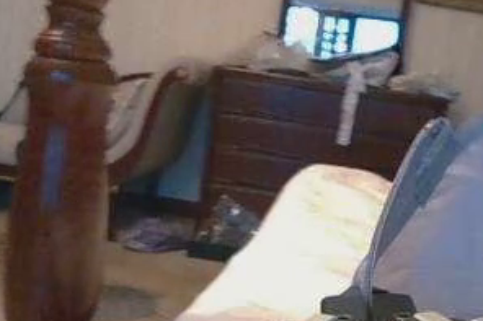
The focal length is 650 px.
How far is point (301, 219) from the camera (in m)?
1.081
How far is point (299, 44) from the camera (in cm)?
330.2
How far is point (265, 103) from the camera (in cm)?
317.1
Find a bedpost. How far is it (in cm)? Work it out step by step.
Position in the image: (57, 214)
Opposite edges: (24, 146), (103, 154)
Apparent size = sqrt((103 - 24)**2 + (154 - 146)**2) = 79 px
Real size ~ 7.5 cm
Depth = focal length * real size / apparent size = 650 * 7.5 / 79 = 61.7 cm
